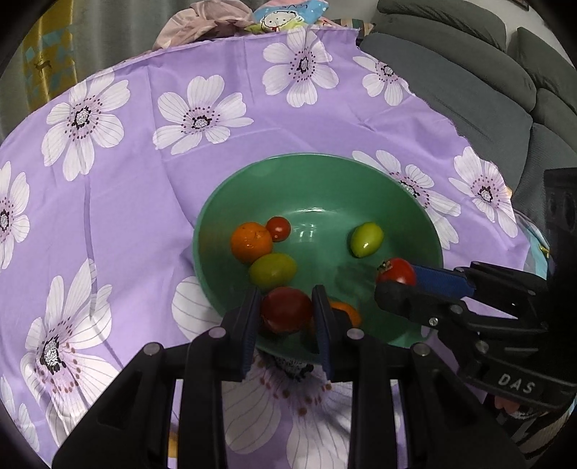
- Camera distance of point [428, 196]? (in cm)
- 34.3 cm
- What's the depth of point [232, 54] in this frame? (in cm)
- 38.5 cm
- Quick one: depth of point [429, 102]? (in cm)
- 44.1 cm
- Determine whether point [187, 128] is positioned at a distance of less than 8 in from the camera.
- no
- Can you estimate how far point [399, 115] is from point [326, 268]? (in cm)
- 50.7 cm
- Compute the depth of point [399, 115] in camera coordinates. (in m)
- 0.478 m
